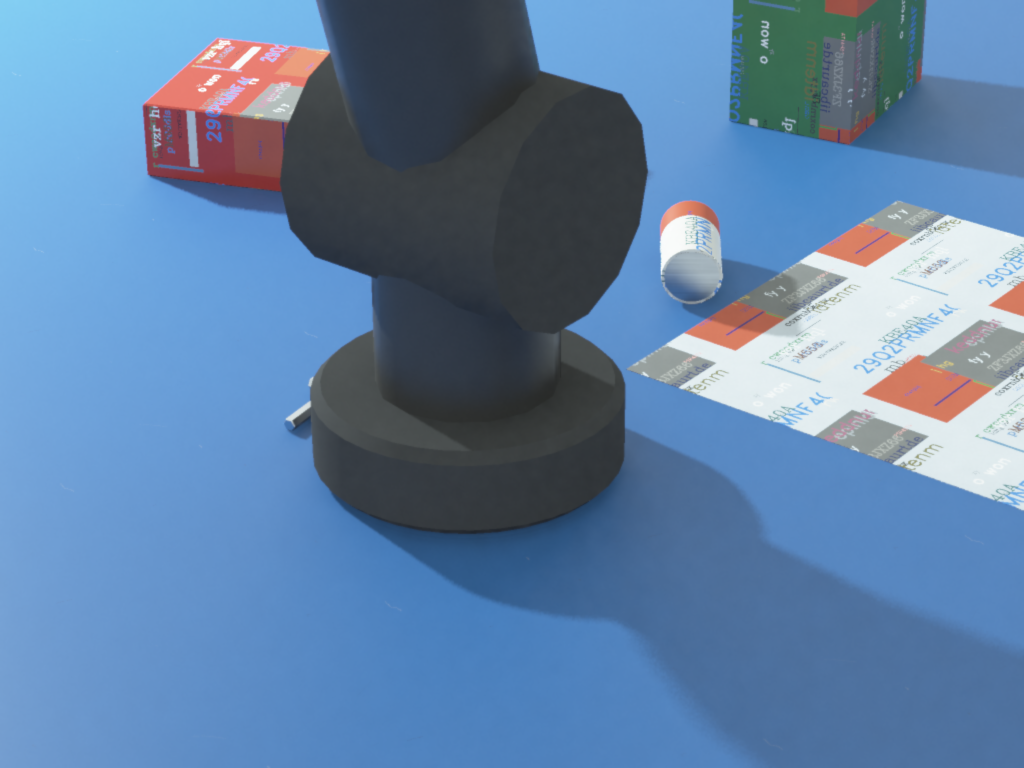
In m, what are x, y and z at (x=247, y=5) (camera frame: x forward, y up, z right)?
(1.505, 0.206, -0.144)

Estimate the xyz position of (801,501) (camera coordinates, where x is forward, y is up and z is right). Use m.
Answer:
(1.035, -0.044, 0.108)

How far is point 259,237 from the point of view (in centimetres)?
124.3

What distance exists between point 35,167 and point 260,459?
30.9 centimetres

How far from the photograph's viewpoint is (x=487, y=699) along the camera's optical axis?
3.025 ft

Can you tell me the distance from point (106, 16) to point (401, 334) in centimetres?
54.3

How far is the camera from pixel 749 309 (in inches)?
46.29

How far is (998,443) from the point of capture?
1.072 m

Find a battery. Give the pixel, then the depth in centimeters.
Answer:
(690, 252), 116.9 centimeters

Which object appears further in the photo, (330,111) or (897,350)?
(897,350)

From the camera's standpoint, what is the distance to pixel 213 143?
1284 mm

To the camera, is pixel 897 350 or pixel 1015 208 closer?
pixel 897 350

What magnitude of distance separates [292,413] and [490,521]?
0.409 feet

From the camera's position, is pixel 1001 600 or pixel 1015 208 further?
pixel 1015 208

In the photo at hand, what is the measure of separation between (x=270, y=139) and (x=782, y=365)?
0.284 metres

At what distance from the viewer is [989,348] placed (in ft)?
3.749

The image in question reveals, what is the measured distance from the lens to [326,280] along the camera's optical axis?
3.949ft

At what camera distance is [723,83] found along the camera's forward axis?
1.402m
